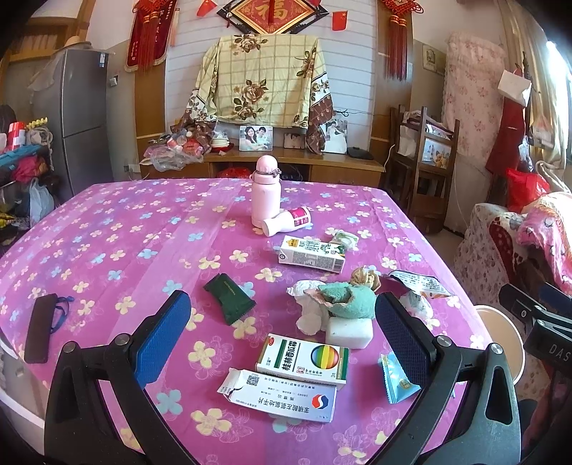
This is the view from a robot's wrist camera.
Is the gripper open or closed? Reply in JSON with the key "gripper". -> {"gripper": "open"}
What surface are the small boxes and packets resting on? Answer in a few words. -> A table with a purple floral tablecloth
So how far away from us is the spot at (311, 254) in this picture, in metres? -> 0.386 meters.
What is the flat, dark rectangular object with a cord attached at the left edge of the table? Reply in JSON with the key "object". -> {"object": "phone"}
